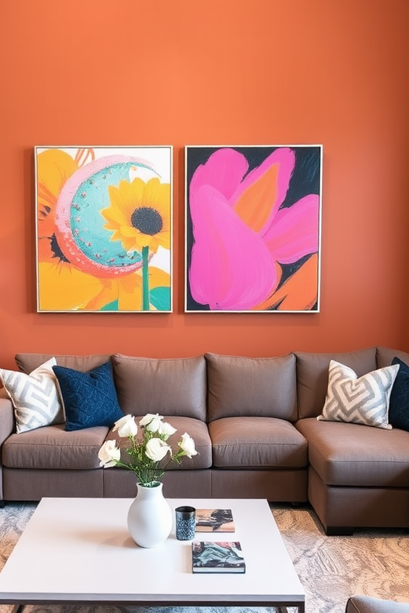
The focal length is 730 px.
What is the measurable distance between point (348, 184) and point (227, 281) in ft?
3.64

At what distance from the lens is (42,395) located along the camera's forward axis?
172 inches

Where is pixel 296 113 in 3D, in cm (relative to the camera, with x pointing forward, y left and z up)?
(530, -65, 137)

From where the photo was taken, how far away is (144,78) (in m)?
5.26

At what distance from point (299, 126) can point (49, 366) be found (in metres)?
2.46

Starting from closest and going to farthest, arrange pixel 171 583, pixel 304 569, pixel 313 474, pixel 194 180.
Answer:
pixel 171 583, pixel 304 569, pixel 313 474, pixel 194 180

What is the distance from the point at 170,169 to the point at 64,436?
213 cm

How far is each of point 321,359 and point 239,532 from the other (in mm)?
2013

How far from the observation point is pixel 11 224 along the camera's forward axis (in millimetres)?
5279

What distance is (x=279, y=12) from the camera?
5.26 metres

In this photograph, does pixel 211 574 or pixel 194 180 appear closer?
pixel 211 574

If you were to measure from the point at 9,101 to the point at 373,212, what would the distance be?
2.74 meters

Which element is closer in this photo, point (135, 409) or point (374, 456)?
point (374, 456)

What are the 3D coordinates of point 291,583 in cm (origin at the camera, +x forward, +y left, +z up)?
(253, -30, -97)

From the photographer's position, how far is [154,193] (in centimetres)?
523

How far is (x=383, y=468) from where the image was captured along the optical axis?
383 centimetres

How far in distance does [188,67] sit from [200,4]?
1.46ft

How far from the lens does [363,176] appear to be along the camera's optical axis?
17.5 feet

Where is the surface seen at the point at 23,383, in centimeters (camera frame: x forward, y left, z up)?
(431, 110, -47)

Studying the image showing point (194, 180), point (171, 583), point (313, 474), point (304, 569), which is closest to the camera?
point (171, 583)

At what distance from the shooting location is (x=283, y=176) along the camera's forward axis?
5250mm

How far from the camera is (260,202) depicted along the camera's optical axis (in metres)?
5.24

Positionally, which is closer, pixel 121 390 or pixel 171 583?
pixel 171 583
